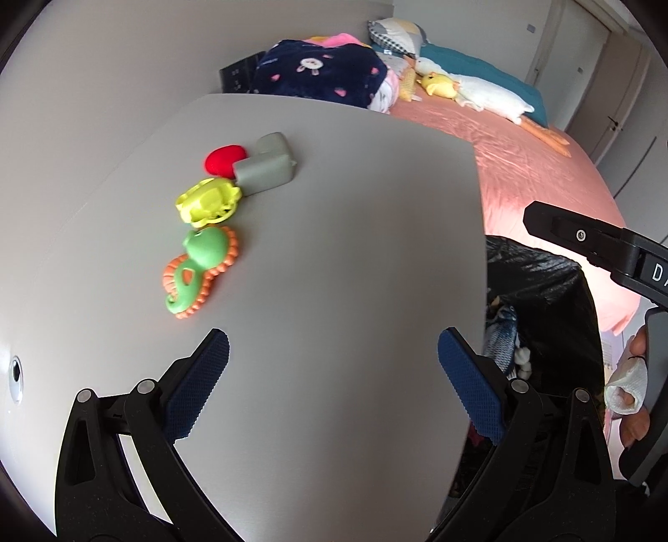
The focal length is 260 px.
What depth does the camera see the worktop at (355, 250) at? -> 8.1 inches
